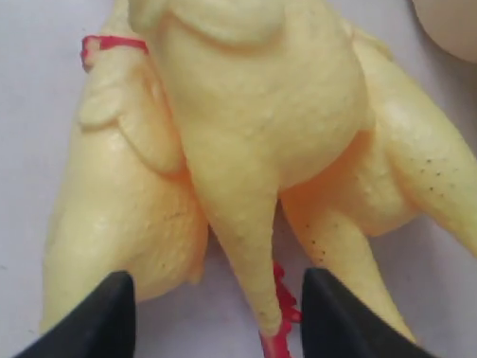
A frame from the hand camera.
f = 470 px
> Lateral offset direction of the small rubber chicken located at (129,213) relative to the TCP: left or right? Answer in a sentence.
The small rubber chicken located at (129,213) is positioned to the gripper's left.
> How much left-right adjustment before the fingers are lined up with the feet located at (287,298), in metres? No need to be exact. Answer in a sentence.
Lining my fingers up with the feet located at (287,298) takes a sideways move of 0.04 m right.
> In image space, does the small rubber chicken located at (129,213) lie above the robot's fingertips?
Yes.
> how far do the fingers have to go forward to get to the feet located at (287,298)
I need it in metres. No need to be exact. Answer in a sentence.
The forward offset of the feet located at (287,298) from the gripper's fingertips along the approach axis is 0.13 m.
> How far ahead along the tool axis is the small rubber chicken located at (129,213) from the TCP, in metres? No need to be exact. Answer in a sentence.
The small rubber chicken located at (129,213) lies ahead of the gripper tips, along the gripper axis, by 0.07 m.
